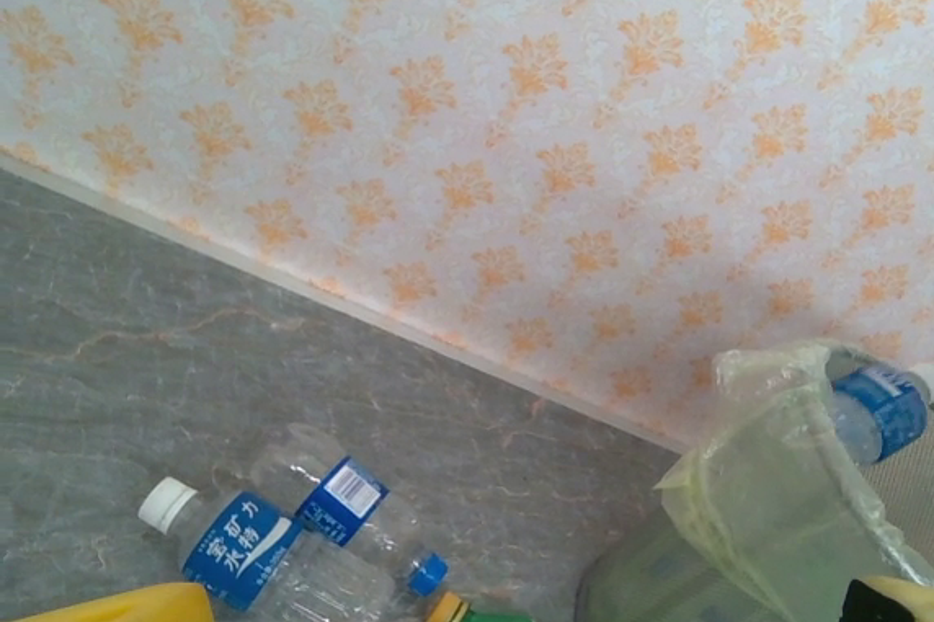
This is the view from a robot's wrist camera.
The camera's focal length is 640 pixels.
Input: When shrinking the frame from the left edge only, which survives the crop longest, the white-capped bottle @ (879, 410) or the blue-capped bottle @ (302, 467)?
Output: The white-capped bottle.
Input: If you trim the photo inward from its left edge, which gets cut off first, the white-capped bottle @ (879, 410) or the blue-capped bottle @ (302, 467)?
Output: The blue-capped bottle.
